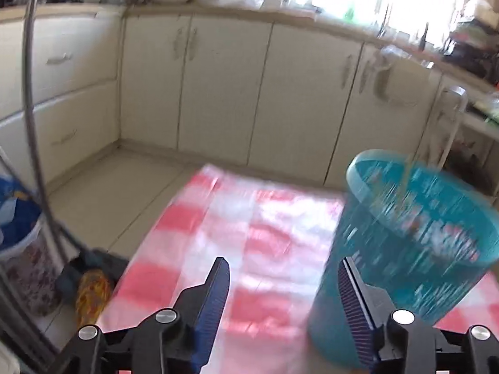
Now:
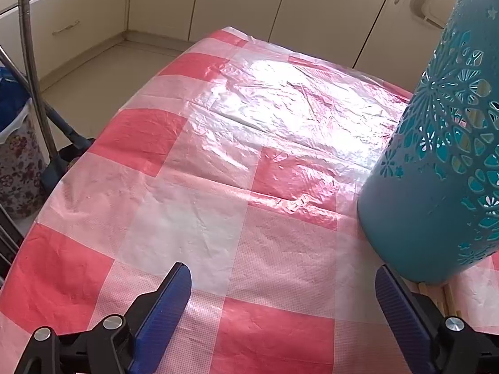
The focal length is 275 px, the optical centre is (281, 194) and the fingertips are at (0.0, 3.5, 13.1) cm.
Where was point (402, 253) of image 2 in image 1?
[340, 348]
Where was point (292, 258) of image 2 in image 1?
[258, 362]
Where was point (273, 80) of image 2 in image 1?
[243, 223]
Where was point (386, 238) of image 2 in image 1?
[326, 340]
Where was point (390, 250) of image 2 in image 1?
[330, 347]
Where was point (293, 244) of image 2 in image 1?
[260, 352]
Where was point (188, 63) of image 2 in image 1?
[177, 213]
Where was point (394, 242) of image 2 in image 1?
[333, 341]
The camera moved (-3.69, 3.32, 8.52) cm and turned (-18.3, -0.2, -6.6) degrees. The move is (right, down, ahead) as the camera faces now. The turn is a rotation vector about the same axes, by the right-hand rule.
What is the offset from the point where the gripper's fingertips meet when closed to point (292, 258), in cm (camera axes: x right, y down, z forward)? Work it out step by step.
Match in image 1: (258, 362)
Lens distortion: too large to triangulate
Depth by eye ≈ 14.6 cm
Right of the camera = (x - centre x) · depth / focal length = (292 - 281) · 14.6 / 275 = 0.6 cm
Down from the camera = (y - centre y) · depth / focal length = (258 - 194) · 14.6 / 275 = 3.4 cm
Offset = (right, down, depth) - fingertips = (0.6, 3.4, 14.6) - (0.0, 3.5, 13.1) = (0.6, -0.1, 1.5) cm
Between the fingers? maybe
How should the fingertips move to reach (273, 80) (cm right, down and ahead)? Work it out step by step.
Match in image 1: (243, 223)
Lens distortion: too large to triangulate
Depth by eye ≈ 26.2 cm
Right of the camera ≈ -0.8 cm
Down from the camera ≈ -11.6 cm
Offset = (right, down, depth) - fingertips = (-0.8, -11.6, 26.2) - (0.0, 3.5, 13.1) = (-0.8, -15.1, 13.1) cm
Between the fingers? no
